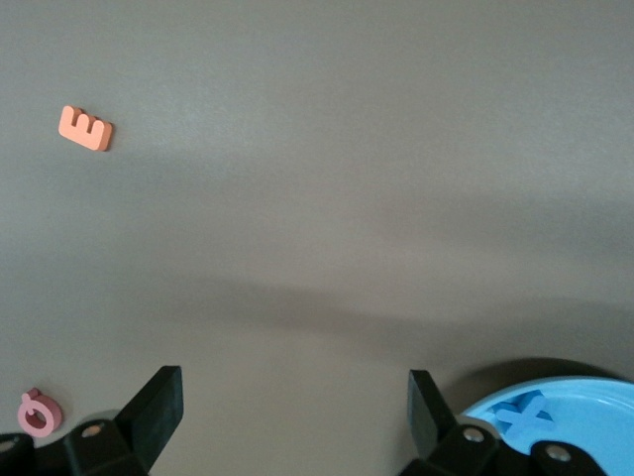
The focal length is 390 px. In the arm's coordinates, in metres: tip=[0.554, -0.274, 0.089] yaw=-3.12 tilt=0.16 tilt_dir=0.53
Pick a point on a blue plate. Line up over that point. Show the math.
Blue plate: pixel (584, 403)
Where the gripper would land: (324, 312)
Error right in the picture ≈ 0.164 m
Error up in the picture ≈ -0.053 m
Picture right, in the arm's axes = (cos(yaw), sin(yaw)) = (cos(-3.12), sin(-3.12)) = (-1.000, -0.022)
Picture up, in the arm's axes = (-sin(yaw), cos(yaw)) = (0.022, -1.000)
Move = error right · picture right + error up · picture up = 0.164 · (-1.000, -0.022) + (-0.053) · (0.022, -1.000) = (-0.165, 0.049) m
Goal = tip + move = (0.554, -0.274) + (-0.165, 0.049) = (0.389, -0.225) m
Length of the move = √((-0.165)² + 0.049²) = 0.172 m
Lined up to begin with (within 0.02 m)? 0.172 ≥ 0.02, so no
